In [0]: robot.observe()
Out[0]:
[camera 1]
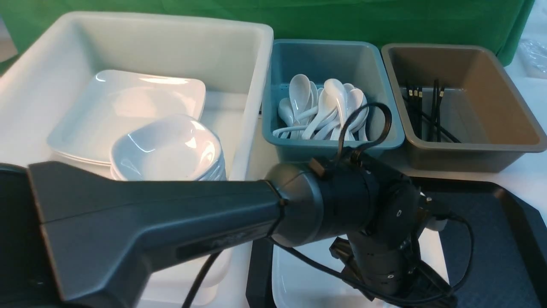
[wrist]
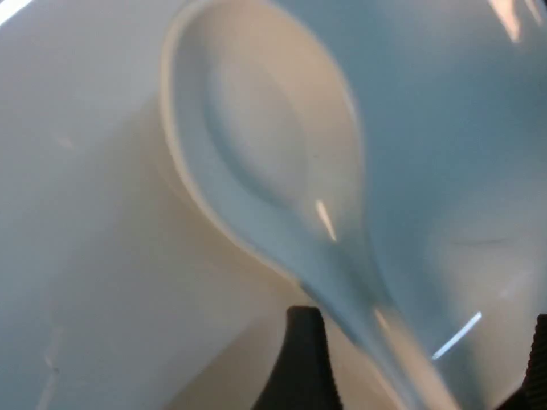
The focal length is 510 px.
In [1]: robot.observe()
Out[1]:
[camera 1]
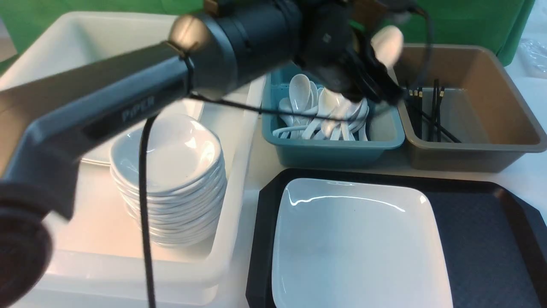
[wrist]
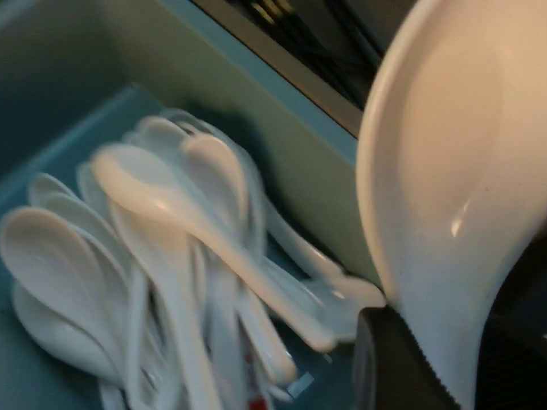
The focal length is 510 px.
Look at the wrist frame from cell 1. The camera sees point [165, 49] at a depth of 323 mm.
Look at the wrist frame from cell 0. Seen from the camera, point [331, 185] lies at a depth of 128 mm.
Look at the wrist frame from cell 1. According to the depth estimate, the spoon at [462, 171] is 110 mm from the camera.
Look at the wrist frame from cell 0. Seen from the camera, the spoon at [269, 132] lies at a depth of 123 mm.
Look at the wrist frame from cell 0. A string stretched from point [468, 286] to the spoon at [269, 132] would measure 70 mm.
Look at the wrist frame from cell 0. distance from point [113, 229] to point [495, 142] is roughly 101 mm
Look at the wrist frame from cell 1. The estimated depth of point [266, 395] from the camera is 266 mm.
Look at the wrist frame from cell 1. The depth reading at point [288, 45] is 386 mm.
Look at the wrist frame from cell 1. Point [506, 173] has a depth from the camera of 111 mm.
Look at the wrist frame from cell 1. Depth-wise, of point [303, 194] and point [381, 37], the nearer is point [303, 194].
